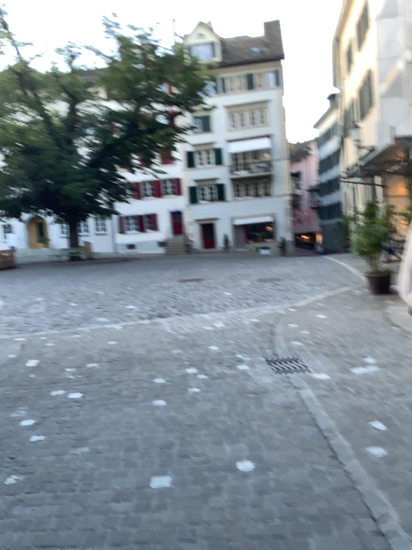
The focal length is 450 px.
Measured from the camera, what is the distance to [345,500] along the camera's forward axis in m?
2.19

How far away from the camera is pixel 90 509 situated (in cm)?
224

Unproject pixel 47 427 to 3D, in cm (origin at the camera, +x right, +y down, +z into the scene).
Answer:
(-114, 114, 327)

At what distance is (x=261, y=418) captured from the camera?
3.23 m

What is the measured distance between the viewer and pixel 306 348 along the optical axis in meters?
4.86

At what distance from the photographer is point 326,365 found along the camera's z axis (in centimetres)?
428

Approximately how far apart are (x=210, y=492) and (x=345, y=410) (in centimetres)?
139

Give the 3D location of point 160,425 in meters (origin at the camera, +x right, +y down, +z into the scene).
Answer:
(-0.31, 1.10, 3.20)

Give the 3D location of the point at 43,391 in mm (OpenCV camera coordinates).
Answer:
(-1458, 1096, 4078)

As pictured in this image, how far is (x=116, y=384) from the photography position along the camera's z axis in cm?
413

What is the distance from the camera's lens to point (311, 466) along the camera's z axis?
8.35 feet

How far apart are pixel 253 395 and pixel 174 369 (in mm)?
1055

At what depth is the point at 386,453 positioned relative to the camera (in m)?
2.64

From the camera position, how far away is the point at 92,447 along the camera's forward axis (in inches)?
115

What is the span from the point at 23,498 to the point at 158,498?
71 centimetres
